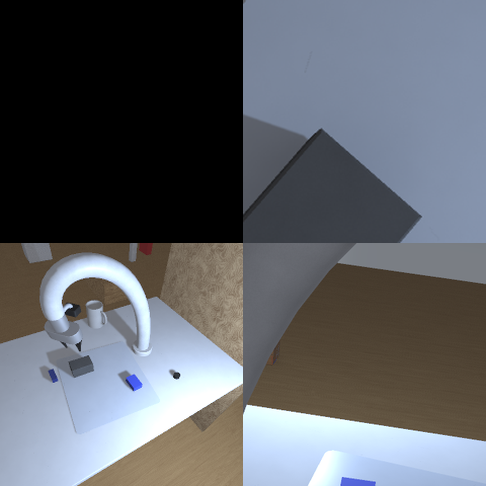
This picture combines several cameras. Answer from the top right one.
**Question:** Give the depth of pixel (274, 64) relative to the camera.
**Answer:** 25 centimetres.

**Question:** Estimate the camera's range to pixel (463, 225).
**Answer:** 26 centimetres.

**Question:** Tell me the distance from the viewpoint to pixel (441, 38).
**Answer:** 27 centimetres.

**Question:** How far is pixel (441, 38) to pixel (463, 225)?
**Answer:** 9 centimetres.

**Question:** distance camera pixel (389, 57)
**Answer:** 27 centimetres.

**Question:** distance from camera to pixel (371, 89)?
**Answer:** 26 centimetres.

